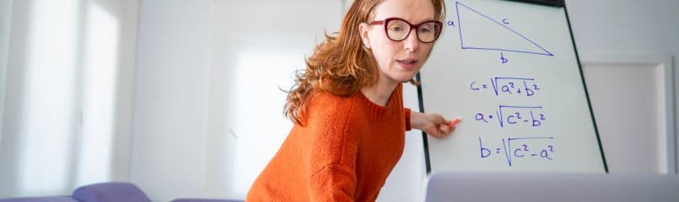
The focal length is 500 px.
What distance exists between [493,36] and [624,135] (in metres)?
2.44

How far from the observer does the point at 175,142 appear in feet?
11.2

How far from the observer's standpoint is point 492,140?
1.33m

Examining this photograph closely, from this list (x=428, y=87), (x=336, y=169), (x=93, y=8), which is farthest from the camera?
(x=93, y=8)

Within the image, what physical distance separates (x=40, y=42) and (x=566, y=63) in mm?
2054

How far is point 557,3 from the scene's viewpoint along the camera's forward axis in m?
1.54

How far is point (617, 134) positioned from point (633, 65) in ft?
1.55

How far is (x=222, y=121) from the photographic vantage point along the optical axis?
11.3 feet

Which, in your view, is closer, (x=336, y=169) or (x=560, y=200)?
(x=560, y=200)

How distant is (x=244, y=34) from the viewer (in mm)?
3465

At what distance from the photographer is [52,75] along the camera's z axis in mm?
2254

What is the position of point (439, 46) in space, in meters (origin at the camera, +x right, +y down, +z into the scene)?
(0.27, -0.15, 1.35)

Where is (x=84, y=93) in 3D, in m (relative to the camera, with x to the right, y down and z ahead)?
(-1.36, -0.04, 2.66)

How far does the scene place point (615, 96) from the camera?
10.9 feet

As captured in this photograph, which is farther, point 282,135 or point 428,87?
point 282,135

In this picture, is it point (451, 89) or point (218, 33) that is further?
point (218, 33)

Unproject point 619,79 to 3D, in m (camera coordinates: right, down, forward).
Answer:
(1.87, -0.14, 3.33)

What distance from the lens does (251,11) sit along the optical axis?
3.47 meters

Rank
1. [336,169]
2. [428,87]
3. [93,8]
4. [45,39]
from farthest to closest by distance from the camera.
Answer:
[93,8]
[45,39]
[428,87]
[336,169]

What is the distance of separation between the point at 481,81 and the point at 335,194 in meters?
0.76

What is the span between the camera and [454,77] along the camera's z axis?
4.37 feet

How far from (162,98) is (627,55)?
10.3ft

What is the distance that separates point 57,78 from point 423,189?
2220mm
